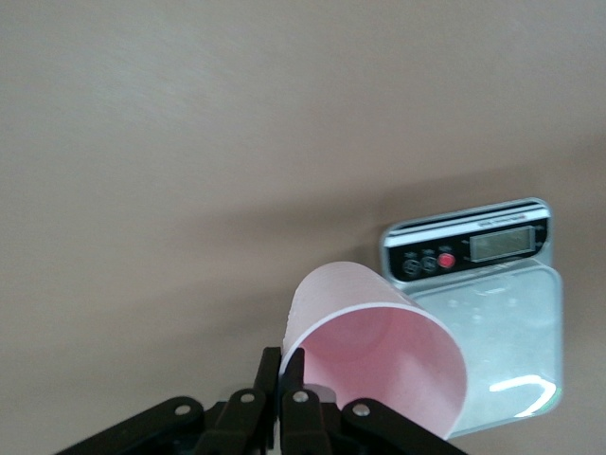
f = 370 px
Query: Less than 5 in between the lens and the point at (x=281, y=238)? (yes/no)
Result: no
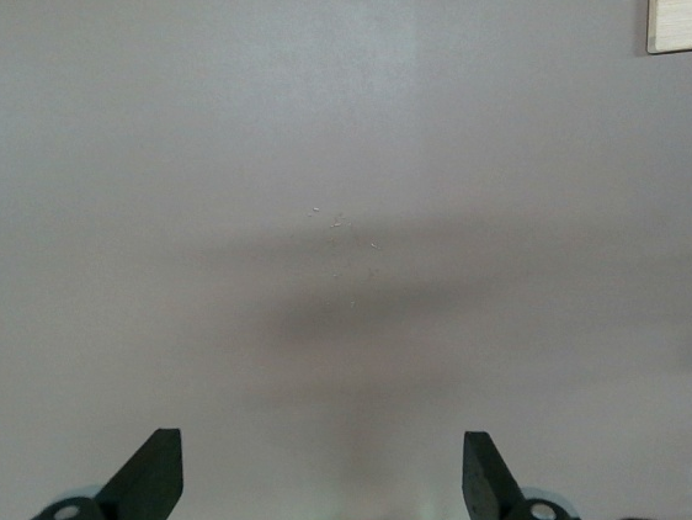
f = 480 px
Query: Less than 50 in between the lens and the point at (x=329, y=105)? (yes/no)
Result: yes
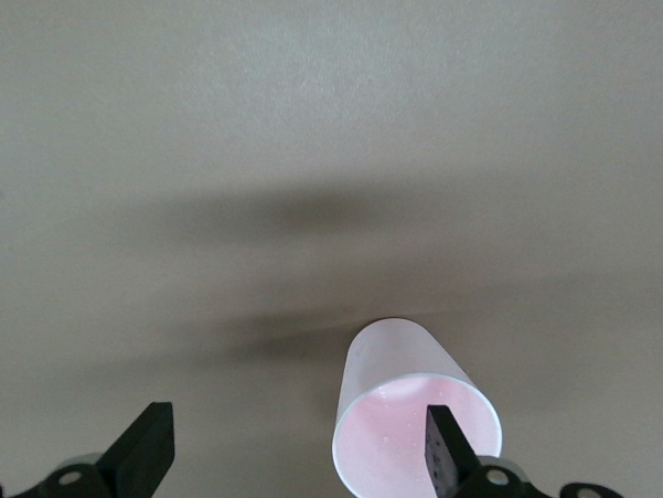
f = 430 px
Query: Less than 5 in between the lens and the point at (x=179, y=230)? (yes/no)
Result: no
